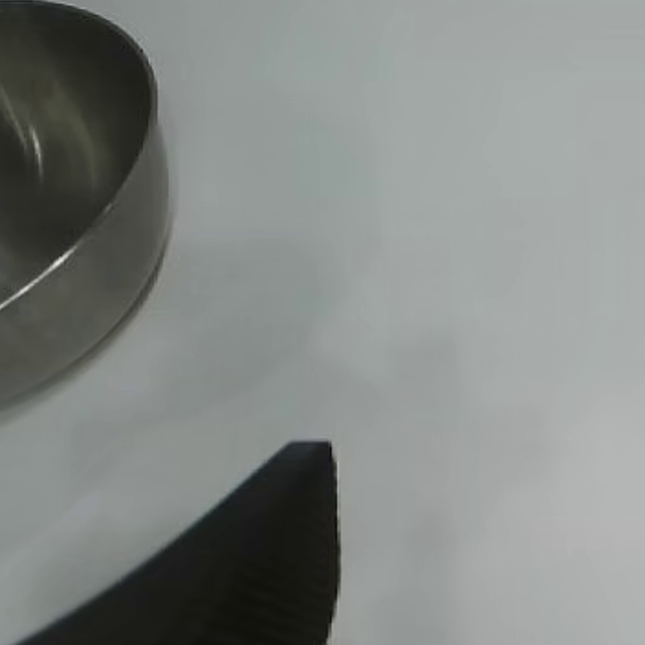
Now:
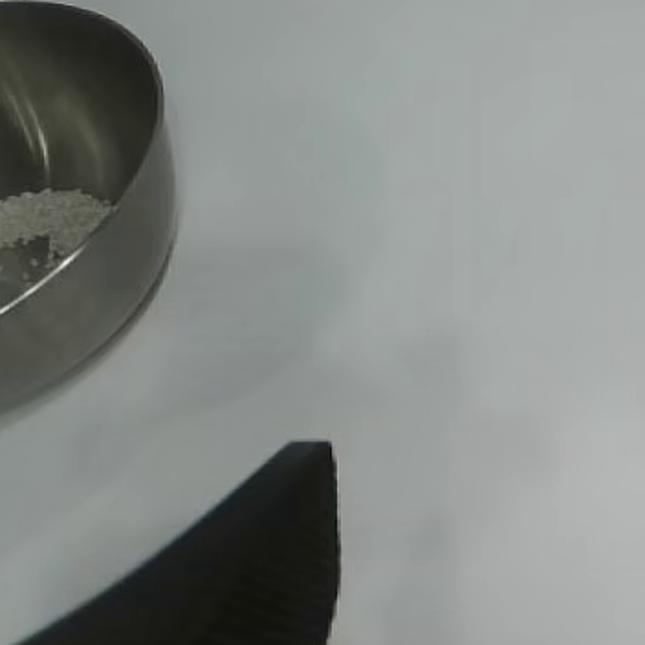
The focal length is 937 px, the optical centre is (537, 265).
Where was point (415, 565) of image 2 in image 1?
[411, 565]
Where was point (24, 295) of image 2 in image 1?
[17, 295]
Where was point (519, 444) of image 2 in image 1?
[515, 444]
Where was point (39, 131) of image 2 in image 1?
[32, 132]
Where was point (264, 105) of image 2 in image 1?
[259, 105]
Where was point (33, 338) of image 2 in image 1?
[27, 337]
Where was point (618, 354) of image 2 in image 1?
[614, 354]
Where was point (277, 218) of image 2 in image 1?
[272, 218]
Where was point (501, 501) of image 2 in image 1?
[497, 500]
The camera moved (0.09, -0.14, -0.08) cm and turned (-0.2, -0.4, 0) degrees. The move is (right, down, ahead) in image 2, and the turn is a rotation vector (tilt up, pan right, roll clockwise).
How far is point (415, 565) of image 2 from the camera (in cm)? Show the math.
Same point in image 1: (411, 565)
Lens distortion: small
Without the rotation = (411, 565) rotated by (0.2, 0.4, 0) degrees = (418, 561)
Shift in y = 561 - 565 = -4 px, too small to triangulate
Depth by eye ≈ 32.3 cm
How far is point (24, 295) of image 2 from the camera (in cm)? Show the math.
Same point in image 1: (17, 295)
Lens distortion: too large to triangulate
Depth by eye ≈ 30.8 cm
